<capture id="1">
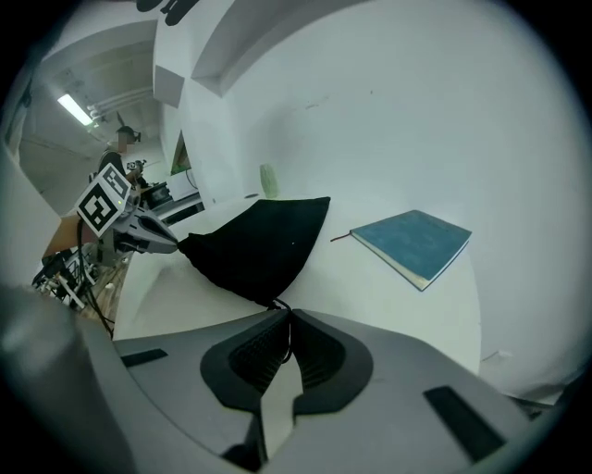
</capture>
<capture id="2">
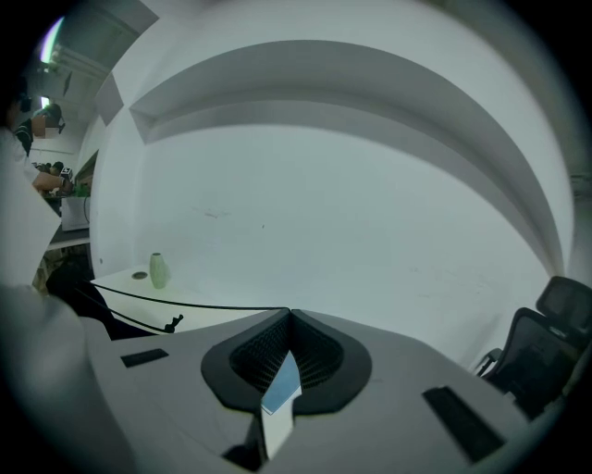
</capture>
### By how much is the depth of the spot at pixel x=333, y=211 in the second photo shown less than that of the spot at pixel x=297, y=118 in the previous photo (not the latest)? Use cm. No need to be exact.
7 cm.

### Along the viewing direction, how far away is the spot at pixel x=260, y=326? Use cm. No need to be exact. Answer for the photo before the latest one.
About 8 cm.

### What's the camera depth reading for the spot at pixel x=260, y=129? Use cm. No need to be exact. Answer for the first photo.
About 49 cm.

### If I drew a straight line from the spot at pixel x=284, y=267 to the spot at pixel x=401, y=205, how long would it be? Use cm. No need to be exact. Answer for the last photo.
About 31 cm.

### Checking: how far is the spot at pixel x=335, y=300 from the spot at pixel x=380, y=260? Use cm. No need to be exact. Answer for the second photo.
About 14 cm.

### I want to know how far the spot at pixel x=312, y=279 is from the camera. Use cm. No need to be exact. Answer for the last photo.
About 33 cm.

